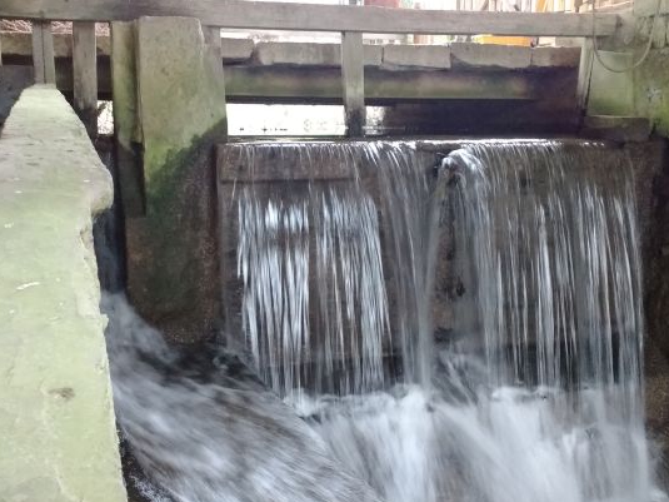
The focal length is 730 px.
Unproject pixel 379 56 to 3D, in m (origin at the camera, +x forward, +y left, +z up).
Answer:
(5.38, -0.33, 1.42)

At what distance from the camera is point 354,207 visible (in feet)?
14.3

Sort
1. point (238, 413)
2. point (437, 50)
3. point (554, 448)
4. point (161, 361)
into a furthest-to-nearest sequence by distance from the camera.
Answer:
point (437, 50), point (554, 448), point (161, 361), point (238, 413)

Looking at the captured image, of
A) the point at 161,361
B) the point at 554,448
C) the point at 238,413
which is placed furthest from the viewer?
the point at 554,448

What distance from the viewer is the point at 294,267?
14.0 feet

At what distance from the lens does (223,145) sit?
413 cm

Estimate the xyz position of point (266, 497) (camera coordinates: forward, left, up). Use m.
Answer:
(2.39, 0.22, -0.82)

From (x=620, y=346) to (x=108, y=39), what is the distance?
13.1ft

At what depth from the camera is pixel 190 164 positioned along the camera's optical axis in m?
4.20

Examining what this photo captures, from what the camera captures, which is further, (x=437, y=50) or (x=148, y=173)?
(x=437, y=50)

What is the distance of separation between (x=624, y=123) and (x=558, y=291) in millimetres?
1273

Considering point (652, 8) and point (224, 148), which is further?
point (652, 8)

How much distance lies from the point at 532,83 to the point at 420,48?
1.18 metres

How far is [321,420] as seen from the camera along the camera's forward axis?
13.7ft

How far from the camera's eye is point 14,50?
4.51 meters

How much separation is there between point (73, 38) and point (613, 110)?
3.77 meters

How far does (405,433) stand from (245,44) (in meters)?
2.83

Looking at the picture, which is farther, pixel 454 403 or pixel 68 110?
pixel 454 403

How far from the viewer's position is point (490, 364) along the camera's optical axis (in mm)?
4661

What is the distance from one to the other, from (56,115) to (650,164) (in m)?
3.83

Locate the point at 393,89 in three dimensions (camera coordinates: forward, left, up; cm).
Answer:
(578, -46, 127)

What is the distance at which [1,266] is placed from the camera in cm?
163

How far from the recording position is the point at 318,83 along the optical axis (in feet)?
18.6
